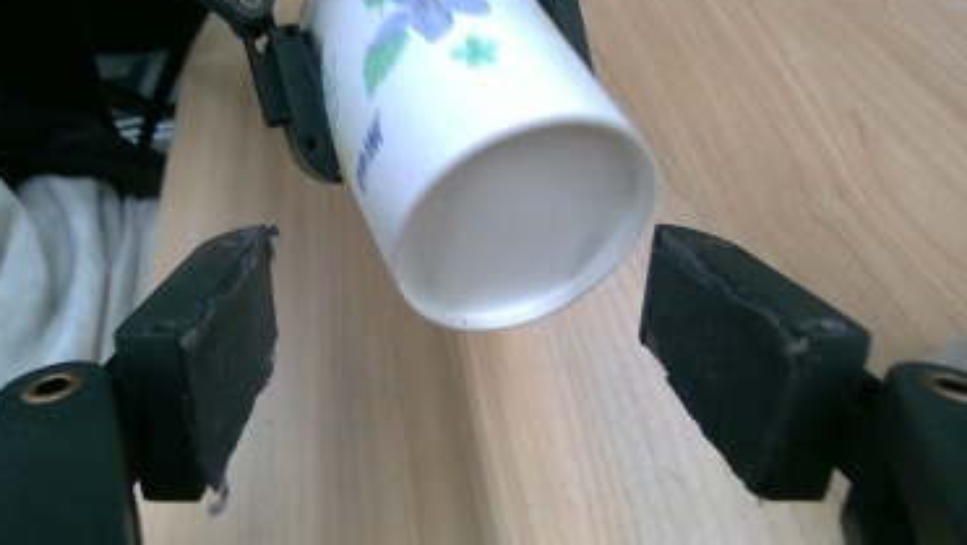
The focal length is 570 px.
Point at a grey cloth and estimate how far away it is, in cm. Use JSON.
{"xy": [6, 269], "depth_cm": 25.1}
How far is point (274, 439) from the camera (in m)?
0.220
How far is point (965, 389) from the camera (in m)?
0.060
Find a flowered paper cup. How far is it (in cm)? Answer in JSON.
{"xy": [501, 168], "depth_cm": 10.4}
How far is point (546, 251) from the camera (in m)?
0.121
